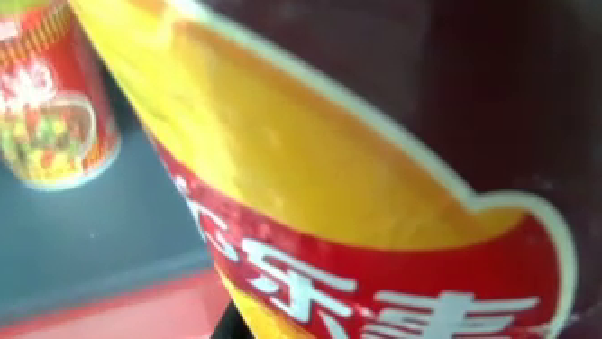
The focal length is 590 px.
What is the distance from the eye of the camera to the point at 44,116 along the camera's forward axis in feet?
1.10

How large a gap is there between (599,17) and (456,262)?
0.80 inches

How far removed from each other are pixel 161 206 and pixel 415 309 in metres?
0.30

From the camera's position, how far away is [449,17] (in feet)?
0.11

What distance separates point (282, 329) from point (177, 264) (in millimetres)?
248

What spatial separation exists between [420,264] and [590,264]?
14 mm

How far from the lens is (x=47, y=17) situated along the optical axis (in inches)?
12.41

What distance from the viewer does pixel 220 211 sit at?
5.1 cm

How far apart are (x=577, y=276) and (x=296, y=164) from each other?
0.02 m

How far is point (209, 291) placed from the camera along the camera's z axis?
295 mm

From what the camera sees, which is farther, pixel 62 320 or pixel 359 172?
pixel 62 320

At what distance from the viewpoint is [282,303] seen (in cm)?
5.5

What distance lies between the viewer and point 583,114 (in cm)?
3.5

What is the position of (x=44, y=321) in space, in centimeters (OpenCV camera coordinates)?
(-11.9, 7.2, 28.9)

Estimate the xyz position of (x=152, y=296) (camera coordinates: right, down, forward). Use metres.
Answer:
(-0.070, 0.061, 0.288)

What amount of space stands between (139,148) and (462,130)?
14.48 inches

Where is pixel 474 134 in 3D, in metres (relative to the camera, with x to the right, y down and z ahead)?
(0.011, -0.002, 0.036)

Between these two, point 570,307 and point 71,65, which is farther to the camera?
point 71,65

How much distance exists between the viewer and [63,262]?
1.023ft

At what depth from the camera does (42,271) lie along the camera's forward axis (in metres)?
0.31
